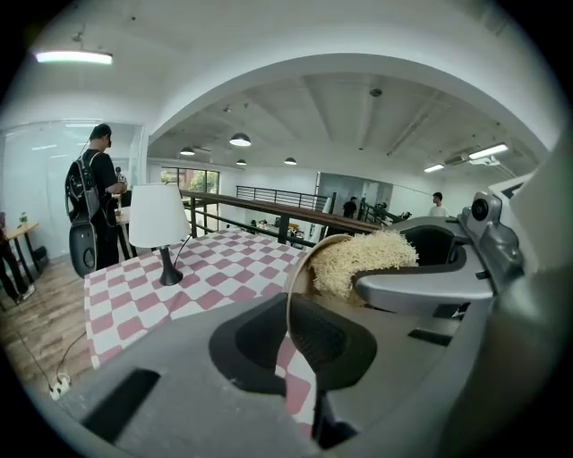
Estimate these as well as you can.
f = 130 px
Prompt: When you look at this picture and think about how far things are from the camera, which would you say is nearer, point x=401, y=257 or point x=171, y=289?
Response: point x=401, y=257

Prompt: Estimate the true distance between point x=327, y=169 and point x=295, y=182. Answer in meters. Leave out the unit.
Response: 1.62

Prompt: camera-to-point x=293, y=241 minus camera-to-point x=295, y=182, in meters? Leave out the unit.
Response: -5.26

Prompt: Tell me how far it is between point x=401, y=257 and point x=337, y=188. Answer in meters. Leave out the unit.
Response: 6.37

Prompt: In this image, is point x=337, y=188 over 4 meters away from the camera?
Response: Yes.

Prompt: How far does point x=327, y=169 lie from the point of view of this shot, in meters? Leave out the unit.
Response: 5.45

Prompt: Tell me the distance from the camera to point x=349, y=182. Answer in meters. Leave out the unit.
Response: 5.48

